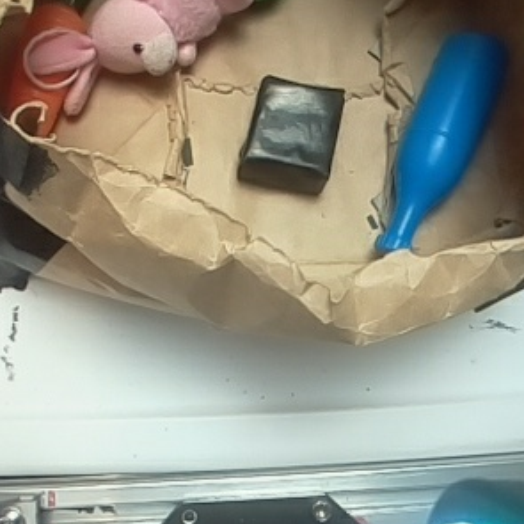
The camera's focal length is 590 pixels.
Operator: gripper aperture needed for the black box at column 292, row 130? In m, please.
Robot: about 0.040 m
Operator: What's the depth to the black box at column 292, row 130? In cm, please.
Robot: about 26.8 cm
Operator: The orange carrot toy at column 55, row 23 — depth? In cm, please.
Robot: about 26.7 cm
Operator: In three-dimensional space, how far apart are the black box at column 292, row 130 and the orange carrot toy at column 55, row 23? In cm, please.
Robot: about 12.0 cm
